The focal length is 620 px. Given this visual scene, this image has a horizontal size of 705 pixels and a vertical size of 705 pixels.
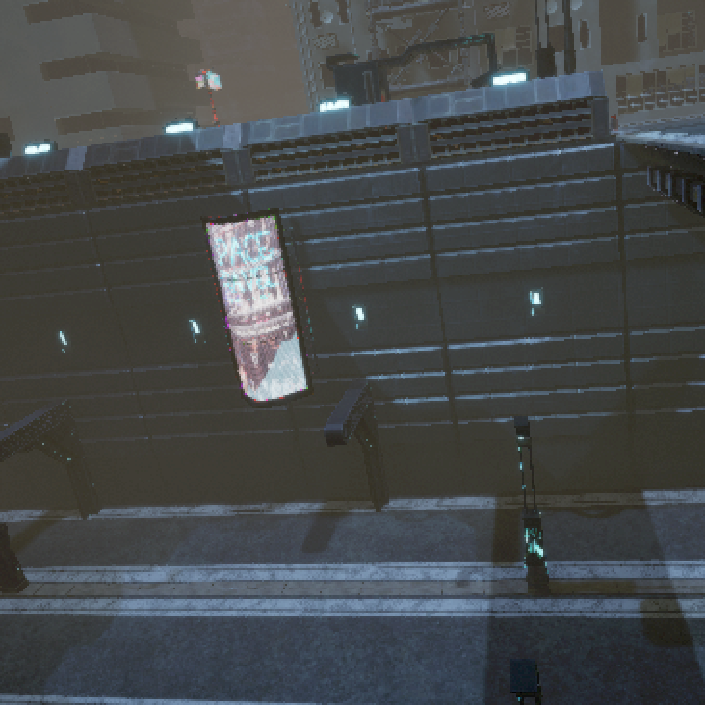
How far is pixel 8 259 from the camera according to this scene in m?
24.0

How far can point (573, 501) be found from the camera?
21.2 m

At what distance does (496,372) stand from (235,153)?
450 inches

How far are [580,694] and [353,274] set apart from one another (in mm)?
13386

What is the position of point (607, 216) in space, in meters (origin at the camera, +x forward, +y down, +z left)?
(17.94, -4.20, -7.90)

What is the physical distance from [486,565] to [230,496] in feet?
36.0

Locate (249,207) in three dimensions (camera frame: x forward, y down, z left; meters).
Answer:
(21.10, -4.99, 3.38)

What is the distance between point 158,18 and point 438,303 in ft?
114

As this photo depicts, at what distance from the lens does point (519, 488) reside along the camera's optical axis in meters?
22.3

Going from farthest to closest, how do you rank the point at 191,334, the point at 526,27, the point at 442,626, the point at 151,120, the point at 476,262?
the point at 151,120
the point at 526,27
the point at 191,334
the point at 476,262
the point at 442,626

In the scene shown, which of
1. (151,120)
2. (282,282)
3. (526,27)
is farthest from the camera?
(151,120)

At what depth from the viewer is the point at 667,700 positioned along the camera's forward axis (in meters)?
13.8

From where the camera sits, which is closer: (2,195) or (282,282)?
(282,282)

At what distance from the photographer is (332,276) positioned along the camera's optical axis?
21.0 meters

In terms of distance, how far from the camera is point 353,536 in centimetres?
2198

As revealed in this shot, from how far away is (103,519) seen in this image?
26.4 meters

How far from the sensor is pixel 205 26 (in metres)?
61.1

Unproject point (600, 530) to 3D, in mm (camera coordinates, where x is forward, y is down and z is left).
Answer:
(19545, 5697, -8038)

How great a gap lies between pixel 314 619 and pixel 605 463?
10840 millimetres

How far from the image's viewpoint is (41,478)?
90.8 feet

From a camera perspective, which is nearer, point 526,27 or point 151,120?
point 526,27

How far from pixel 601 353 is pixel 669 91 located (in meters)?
17.3

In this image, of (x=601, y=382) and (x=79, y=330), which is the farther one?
(x=79, y=330)
